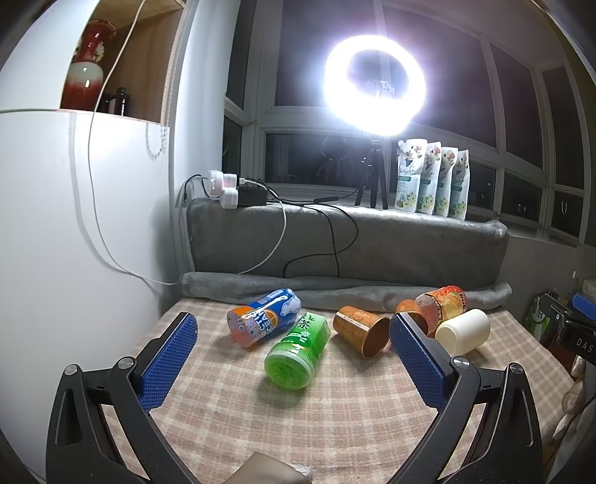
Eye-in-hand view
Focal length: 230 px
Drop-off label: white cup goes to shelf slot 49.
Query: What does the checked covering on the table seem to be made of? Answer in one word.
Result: Fabric
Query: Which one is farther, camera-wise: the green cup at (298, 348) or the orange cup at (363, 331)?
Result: orange cup
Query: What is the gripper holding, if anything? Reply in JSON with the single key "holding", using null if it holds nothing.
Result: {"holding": null}
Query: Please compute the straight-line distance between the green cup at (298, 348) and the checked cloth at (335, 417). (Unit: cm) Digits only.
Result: 10.6
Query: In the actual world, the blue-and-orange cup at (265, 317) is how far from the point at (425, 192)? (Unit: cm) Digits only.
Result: 58.5
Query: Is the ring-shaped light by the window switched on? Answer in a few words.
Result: Yes, it's on.
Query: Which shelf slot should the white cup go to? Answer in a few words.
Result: Slot 49
